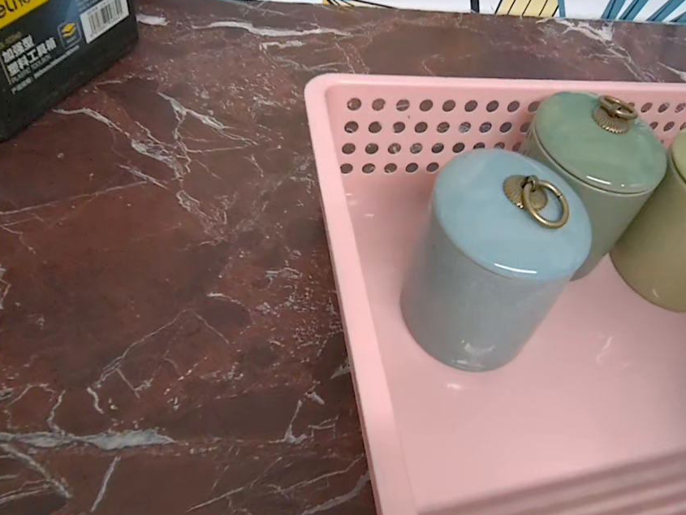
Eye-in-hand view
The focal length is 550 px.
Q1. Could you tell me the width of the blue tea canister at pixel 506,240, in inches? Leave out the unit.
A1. 2.7

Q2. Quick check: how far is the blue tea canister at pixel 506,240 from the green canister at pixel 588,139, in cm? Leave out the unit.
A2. 9.6

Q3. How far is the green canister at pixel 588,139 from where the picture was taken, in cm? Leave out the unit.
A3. 30.1

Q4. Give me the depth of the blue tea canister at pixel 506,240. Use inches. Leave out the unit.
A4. 9.6

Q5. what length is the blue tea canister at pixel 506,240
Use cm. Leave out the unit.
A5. 11.0

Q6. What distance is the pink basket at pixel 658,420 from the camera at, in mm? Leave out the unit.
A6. 309

